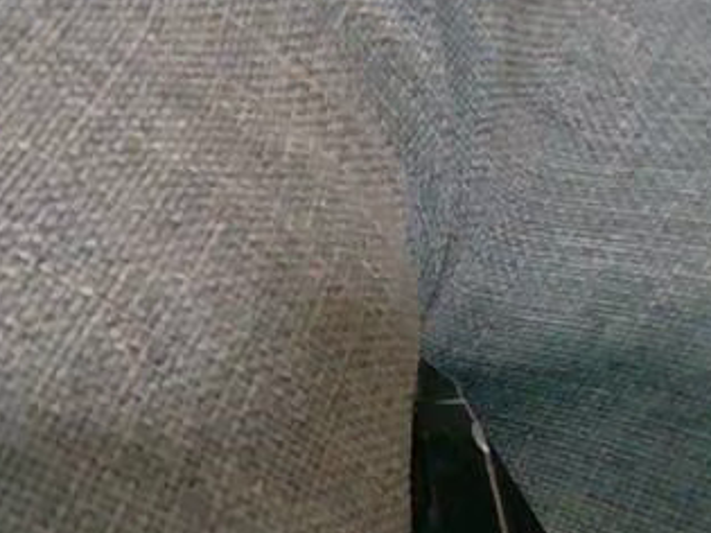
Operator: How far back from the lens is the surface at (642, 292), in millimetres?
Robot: Around 95 millimetres.
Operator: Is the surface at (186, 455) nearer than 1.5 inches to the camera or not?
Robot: No.
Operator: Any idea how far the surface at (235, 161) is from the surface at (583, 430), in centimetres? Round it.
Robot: Around 5 centimetres.
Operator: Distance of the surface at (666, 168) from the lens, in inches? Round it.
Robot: Around 4 inches.
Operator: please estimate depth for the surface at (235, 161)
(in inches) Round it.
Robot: Around 3 inches.
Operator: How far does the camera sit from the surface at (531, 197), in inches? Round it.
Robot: Around 4 inches.
